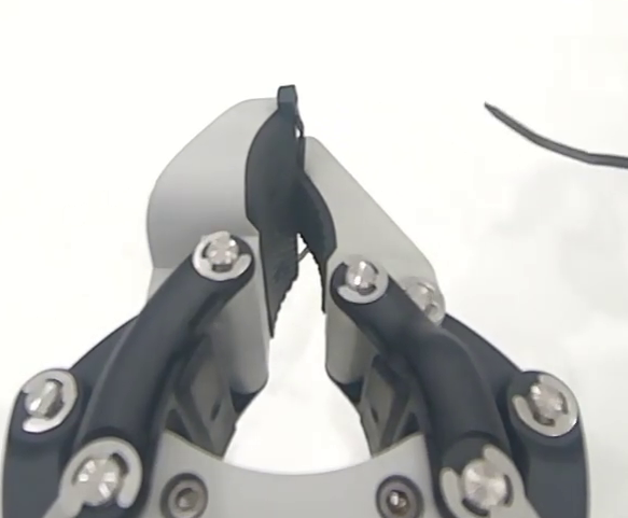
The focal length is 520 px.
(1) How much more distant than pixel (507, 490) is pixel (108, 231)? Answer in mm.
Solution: 227
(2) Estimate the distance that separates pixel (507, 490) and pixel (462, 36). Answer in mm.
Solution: 438
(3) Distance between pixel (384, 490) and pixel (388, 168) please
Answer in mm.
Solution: 304
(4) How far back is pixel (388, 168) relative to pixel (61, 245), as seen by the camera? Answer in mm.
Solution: 71
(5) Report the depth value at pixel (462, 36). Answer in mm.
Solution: 433
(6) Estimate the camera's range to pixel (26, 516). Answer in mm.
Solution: 76
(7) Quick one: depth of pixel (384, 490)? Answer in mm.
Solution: 77
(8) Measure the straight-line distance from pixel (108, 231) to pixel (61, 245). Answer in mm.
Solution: 26
